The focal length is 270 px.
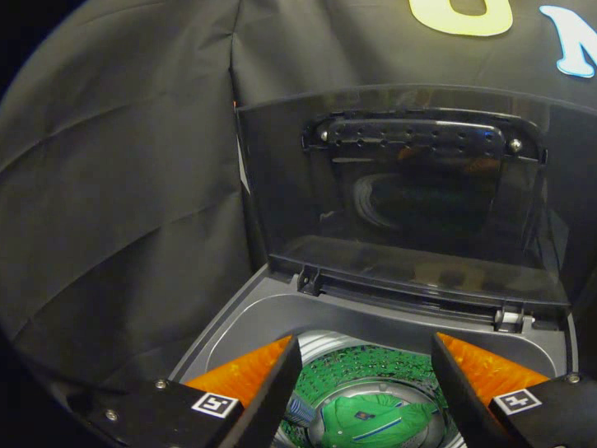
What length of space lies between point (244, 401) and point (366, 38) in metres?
0.76

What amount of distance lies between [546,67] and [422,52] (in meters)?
0.33

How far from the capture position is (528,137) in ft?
0.44

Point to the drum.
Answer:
(371,361)

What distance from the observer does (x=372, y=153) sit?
0.21 metres

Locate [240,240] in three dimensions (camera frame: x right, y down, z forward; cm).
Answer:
(-16.6, 5.3, 75.6)

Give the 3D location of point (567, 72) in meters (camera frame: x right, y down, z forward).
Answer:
(0.614, -0.463, 0.293)

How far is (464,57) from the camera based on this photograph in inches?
17.22

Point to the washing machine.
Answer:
(248,316)

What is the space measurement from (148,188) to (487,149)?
2.145ft

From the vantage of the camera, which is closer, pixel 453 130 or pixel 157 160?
pixel 453 130

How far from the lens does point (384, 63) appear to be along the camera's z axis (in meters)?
0.52

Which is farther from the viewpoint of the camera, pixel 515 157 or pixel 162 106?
pixel 162 106

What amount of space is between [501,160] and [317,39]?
0.63 m

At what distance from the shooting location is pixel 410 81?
0.52 m

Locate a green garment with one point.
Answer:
(367, 431)

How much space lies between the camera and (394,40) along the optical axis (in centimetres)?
48.8

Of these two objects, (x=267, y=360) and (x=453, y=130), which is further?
(x=453, y=130)

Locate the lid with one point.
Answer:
[404,184]

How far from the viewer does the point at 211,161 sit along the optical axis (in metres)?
0.65

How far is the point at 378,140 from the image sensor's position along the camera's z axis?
0.650 feet
